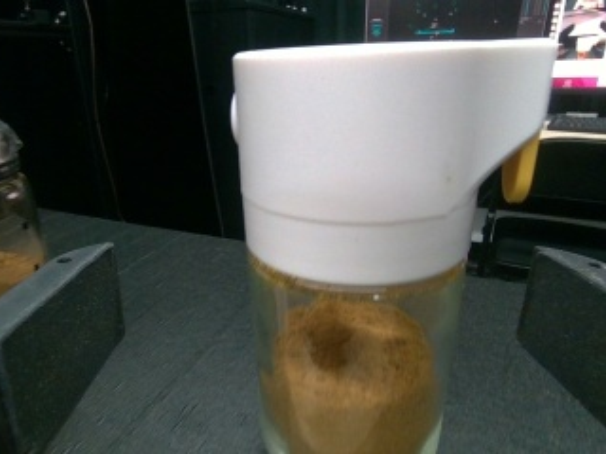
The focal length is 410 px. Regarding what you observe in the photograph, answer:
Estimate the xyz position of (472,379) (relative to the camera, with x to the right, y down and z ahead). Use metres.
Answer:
(0.072, 0.065, 0.179)

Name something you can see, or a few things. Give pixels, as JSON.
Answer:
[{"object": "white pouring cap", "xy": [374, 161]}]

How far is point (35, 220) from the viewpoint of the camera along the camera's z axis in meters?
0.174

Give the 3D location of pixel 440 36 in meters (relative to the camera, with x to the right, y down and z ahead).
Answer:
(0.545, -0.759, 1.665)

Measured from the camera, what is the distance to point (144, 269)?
0.887ft

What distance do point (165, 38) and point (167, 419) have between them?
44.47 inches

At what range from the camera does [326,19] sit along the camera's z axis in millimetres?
1894

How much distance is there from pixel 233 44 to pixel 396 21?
0.740 metres

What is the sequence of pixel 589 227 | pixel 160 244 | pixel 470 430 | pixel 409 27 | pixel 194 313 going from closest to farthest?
1. pixel 470 430
2. pixel 194 313
3. pixel 160 244
4. pixel 589 227
5. pixel 409 27

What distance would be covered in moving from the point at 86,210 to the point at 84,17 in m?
0.565

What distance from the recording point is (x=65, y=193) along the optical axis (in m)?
1.201

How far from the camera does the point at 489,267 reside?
3.935 feet

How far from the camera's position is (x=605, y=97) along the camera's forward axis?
148.2 centimetres

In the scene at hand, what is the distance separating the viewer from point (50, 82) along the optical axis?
110.3 cm

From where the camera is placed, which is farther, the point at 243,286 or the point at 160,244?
the point at 160,244

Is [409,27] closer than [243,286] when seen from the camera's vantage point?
No

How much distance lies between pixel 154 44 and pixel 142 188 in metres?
0.431

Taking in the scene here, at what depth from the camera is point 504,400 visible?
16.8 centimetres
